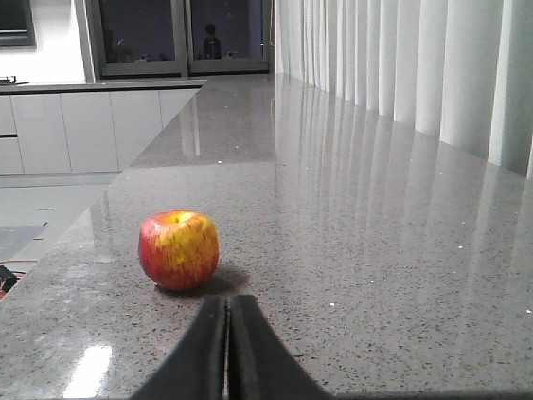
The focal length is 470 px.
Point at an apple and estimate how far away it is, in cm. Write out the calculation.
Pixel: (178, 248)
Opposite edges: (138, 250), (219, 250)
Size in pixels = 219 - 138 = 81 px
Real size ≈ 7.0 cm
Depth = focal length * real size / size in pixels = 470 * 7.0 / 81 = 40.6 cm
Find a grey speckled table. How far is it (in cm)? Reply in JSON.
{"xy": [381, 285], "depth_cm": 41.4}
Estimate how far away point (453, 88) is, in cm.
95.0
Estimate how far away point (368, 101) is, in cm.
157.0
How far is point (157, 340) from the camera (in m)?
0.348
